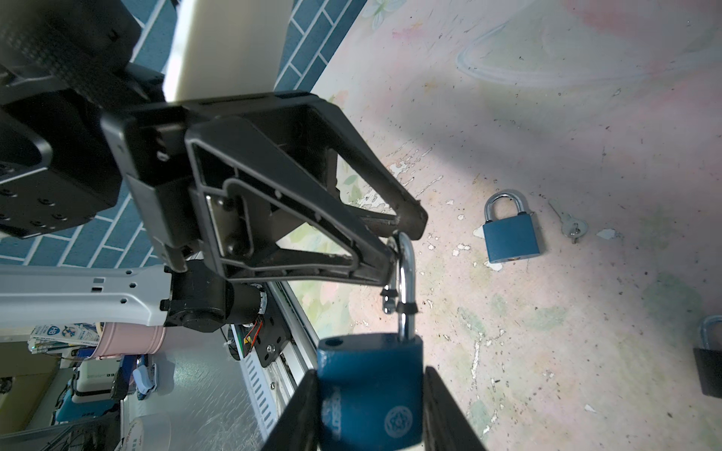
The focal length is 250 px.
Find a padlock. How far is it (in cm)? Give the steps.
Pixel: (510, 237)
Edges: (501, 191), (515, 260)
Size in the image = sqrt((515 - 501)^2 + (260 - 191)^2) = 70 px
Physical size ≈ 7.6 cm
Distance from the camera = focal length * physical size / size in the image = 250 * 7.6 / 70 = 27.1 cm
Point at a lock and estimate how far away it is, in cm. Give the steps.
Pixel: (364, 384)
Edges: (319, 342), (422, 341)
Size in the image = sqrt((422 - 319)^2 + (342 - 341)^2) = 103 px
Physical size ≈ 3.3 cm
Distance from the camera = focal length * physical size / size in the image = 250 * 3.3 / 103 = 8.0 cm
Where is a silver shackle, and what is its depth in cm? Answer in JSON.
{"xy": [500, 194], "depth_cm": 28.4}
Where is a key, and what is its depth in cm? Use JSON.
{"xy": [575, 227], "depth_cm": 24.0}
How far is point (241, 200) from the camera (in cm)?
10.4
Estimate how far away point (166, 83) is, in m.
0.096
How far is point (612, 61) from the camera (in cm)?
26.1
